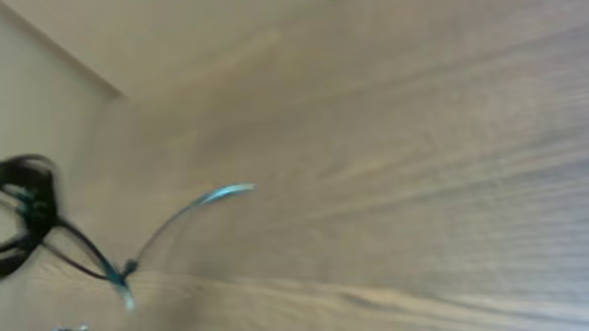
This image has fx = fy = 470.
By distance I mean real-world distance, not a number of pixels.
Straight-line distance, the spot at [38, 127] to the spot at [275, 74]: 21.3 inches.
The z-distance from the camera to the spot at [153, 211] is 25.2 inches.
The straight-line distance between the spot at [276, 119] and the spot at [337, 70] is 3.5 inches.
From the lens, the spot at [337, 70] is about 21.2 inches away.
